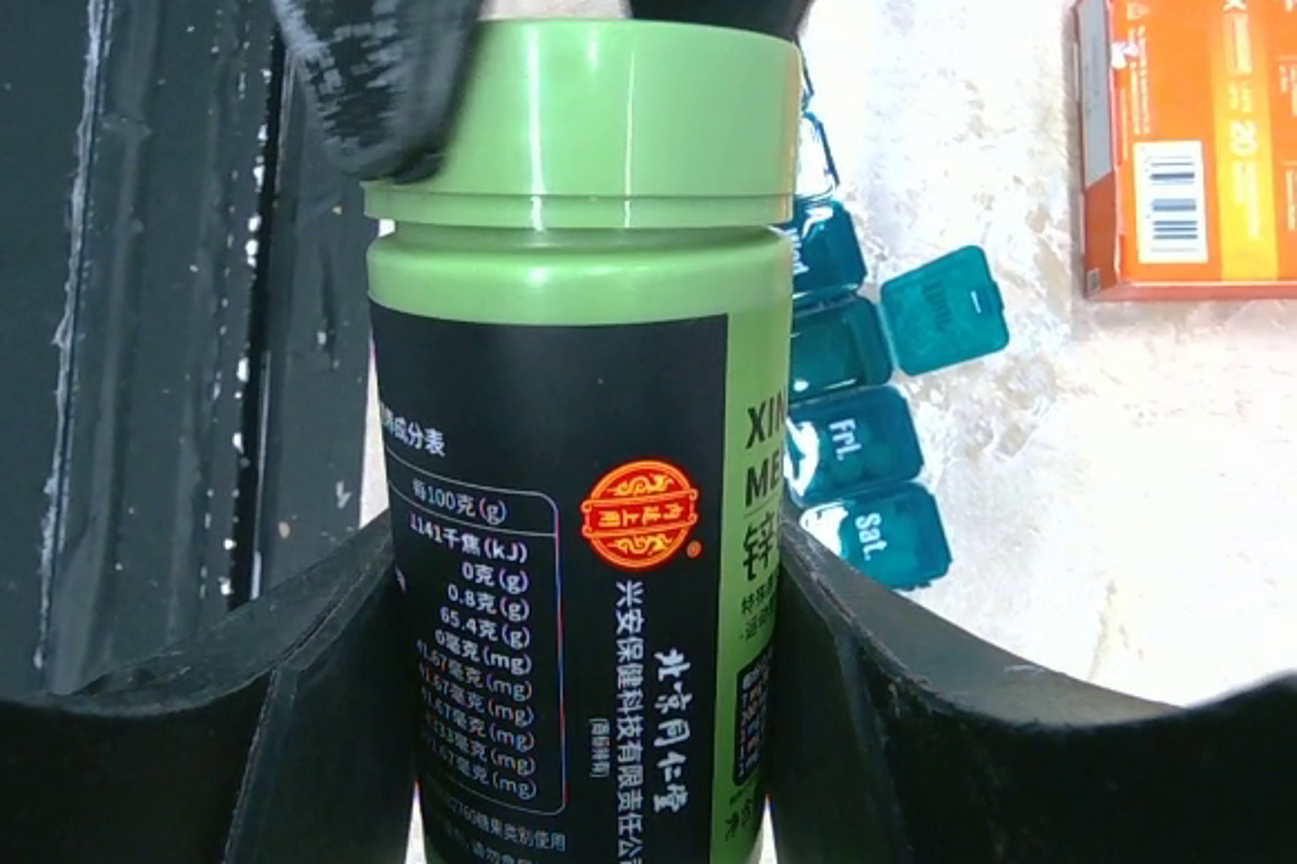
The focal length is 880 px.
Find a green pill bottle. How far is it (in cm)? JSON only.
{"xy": [579, 286], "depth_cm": 8.1}
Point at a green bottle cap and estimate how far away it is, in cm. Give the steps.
Pixel: (619, 123)
Opposite edges: (583, 21), (583, 226)
Size in pixels = 226 − 21 = 205 px
Real size ≈ 1.7 cm
Distance from the camera = focal length × real size / size in pixels = 880 × 1.7 / 205 = 7.3 cm
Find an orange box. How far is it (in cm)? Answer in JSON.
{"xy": [1186, 39], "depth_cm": 25.3}
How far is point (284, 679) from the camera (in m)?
0.075
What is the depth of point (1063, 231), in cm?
27.5
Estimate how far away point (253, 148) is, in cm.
29.8
